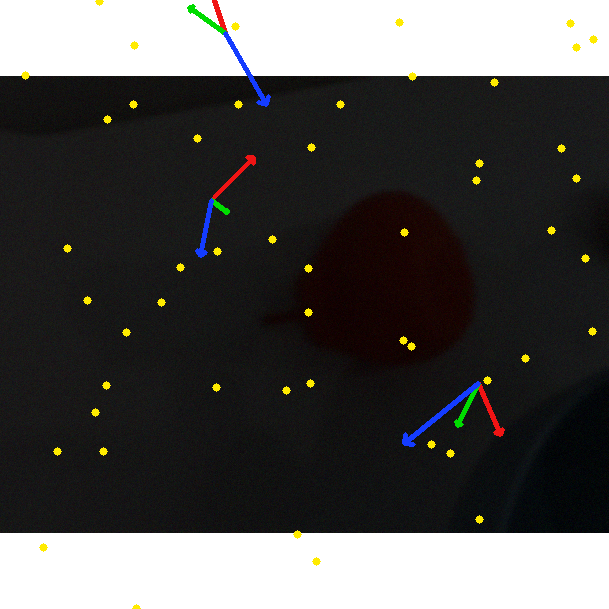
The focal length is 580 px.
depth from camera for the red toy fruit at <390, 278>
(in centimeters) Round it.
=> approx. 25cm
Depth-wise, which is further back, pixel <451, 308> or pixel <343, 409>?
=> pixel <343, 409>
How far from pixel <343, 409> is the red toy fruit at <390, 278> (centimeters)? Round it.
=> approx. 7cm
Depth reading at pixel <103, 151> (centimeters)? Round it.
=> approx. 31cm
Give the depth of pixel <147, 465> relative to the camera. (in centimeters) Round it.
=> approx. 26cm
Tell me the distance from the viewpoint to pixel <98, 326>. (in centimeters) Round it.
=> approx. 28cm
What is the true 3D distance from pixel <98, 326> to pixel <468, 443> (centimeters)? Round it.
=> approx. 19cm
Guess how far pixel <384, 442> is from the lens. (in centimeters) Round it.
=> approx. 28cm
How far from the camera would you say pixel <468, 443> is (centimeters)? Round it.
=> approx. 29cm
